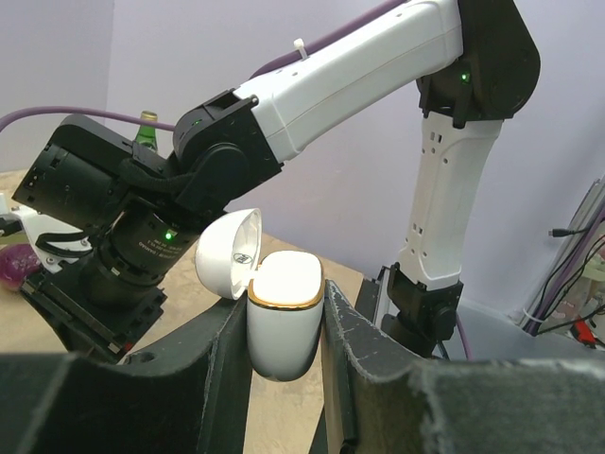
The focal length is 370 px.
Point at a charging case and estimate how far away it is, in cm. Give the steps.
Location: (285, 286)
Edge pixels: (225, 215), (313, 357)
Size in the image = √((313 - 225)² + (357 - 215)²) = 167 px
True size ≈ 5.1 cm
Depth = focal length × true size / size in the image = 370 × 5.1 / 167 = 11.3 cm
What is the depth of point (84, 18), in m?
0.727
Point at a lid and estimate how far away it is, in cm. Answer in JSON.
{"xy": [228, 253], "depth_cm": 10.1}
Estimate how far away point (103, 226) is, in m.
0.253
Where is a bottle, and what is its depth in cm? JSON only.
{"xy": [146, 136], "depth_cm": 65.4}
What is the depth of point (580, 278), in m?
0.682
